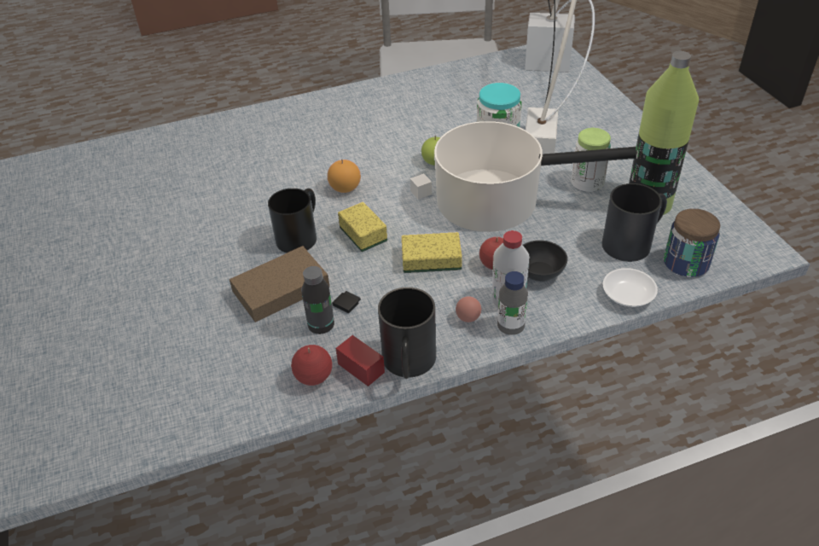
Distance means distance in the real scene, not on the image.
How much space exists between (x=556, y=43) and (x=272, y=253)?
868 mm

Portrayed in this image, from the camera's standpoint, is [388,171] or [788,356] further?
[788,356]

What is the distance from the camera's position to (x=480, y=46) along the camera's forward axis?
294.6 centimetres

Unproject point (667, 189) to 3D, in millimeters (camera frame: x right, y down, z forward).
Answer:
(475, -153, 1450)

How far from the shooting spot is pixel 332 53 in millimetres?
3894

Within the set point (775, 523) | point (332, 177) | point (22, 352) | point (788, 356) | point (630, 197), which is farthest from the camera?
point (788, 356)

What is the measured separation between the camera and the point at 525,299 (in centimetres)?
124.3

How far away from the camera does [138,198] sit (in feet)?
5.216

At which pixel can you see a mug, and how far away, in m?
(630, 228), 1.352 m

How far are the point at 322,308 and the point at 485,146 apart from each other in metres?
0.526

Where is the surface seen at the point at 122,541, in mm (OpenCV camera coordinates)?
(-747, 698, 2050)

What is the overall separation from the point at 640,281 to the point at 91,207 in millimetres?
1064

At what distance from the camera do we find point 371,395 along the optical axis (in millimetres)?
1211

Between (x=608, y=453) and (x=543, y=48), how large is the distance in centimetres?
110.9

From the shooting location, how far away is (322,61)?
3837 mm

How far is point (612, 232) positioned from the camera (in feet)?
4.540

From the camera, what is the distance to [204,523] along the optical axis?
6.820ft

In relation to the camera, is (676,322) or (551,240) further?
(676,322)
